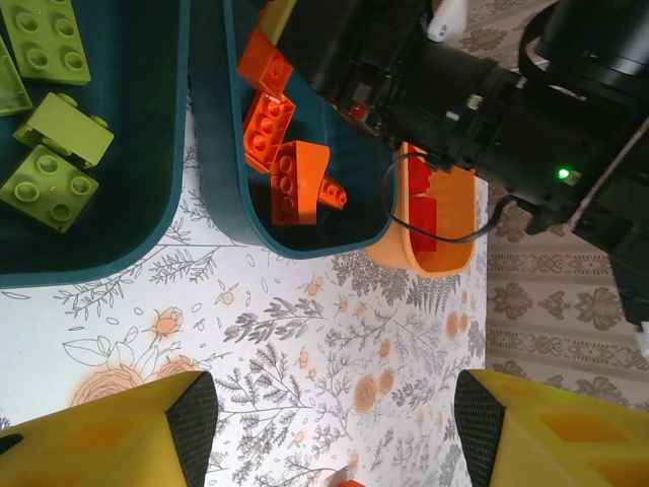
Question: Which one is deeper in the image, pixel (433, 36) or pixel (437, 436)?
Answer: pixel (437, 436)

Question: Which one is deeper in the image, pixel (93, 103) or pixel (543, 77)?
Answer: pixel (93, 103)

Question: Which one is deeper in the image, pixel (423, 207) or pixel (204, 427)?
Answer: pixel (423, 207)

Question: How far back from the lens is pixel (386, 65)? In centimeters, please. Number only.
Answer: 18.8

